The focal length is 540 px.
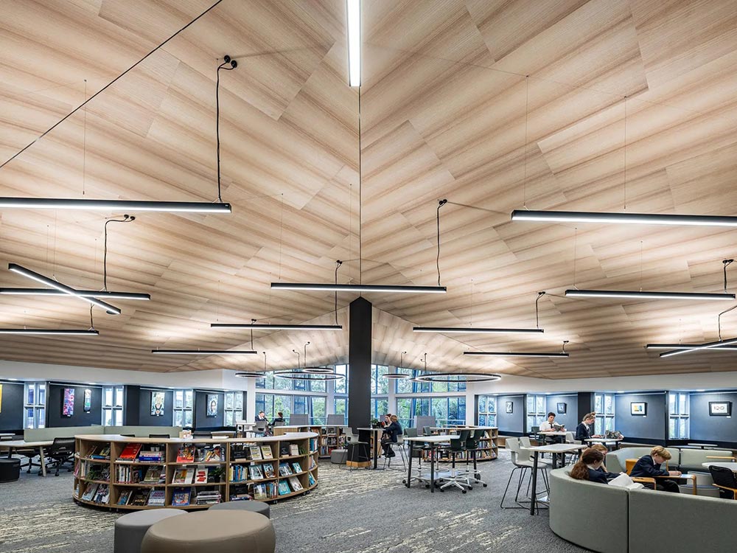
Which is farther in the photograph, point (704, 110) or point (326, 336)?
point (326, 336)

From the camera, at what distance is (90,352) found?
15820mm

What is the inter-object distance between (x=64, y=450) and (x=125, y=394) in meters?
6.41

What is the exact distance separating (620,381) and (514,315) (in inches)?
270

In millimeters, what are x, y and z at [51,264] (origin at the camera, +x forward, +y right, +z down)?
(10094, -5969, -229)

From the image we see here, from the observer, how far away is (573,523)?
6230mm

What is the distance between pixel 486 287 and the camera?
12.3m

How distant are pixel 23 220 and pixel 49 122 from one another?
2925mm

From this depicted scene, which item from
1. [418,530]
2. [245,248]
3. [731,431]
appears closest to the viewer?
[418,530]

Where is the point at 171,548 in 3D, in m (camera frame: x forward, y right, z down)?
(3.62, -1.33, 1.83)

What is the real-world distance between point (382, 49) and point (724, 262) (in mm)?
7693

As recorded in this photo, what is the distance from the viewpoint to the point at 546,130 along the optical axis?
666 centimetres

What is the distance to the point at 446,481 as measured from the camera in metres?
10.5

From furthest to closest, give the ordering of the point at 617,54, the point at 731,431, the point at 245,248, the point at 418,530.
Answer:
the point at 731,431
the point at 245,248
the point at 418,530
the point at 617,54

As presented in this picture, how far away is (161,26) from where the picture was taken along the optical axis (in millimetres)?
5039

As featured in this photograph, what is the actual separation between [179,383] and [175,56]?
16.8 meters

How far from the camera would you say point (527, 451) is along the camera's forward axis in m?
9.36

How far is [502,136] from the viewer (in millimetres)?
6848

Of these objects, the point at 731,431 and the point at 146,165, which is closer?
the point at 146,165

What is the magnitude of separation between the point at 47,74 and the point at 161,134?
4.59 feet

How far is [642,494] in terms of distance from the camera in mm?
5574

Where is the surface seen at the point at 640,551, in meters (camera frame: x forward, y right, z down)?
(5.48, 2.78, 2.81)
